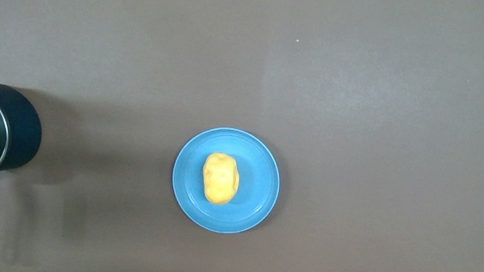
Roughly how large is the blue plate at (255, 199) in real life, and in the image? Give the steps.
Actual size ≈ 19.9 cm
Opposite edges: (173, 180), (279, 180)
Size in the image = 279 − 173 = 106 px
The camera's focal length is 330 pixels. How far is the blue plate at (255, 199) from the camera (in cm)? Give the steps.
Depth = focal length × actual size / size in the image = 330 × 19.9 / 106 = 62.0 cm
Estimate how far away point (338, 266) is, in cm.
67.1
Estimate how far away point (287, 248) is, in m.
0.667
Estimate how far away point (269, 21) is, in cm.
58.6
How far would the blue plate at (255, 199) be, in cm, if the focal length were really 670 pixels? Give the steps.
Depth = focal length × actual size / size in the image = 670 × 19.9 / 106 = 125.8 cm
